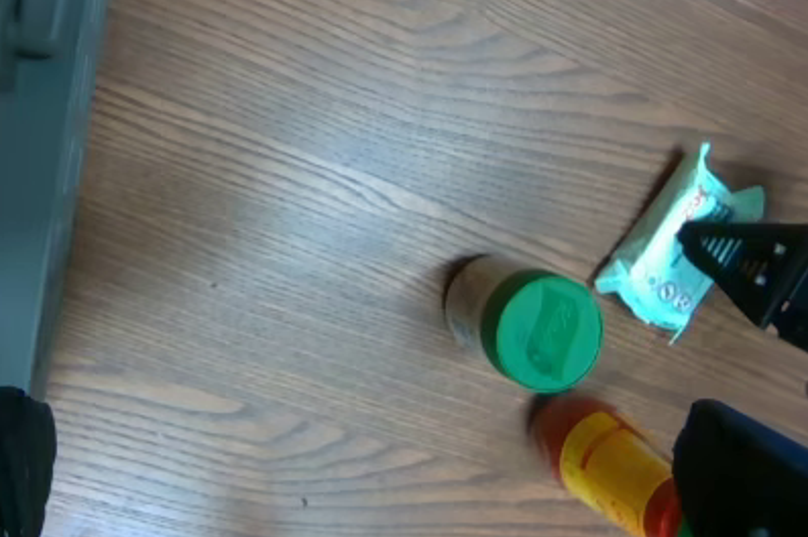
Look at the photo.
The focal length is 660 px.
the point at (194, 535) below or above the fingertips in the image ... below
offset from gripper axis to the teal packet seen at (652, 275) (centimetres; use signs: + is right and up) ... (+19.8, -17.2)
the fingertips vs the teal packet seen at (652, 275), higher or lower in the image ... lower
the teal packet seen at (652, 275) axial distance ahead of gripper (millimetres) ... 304
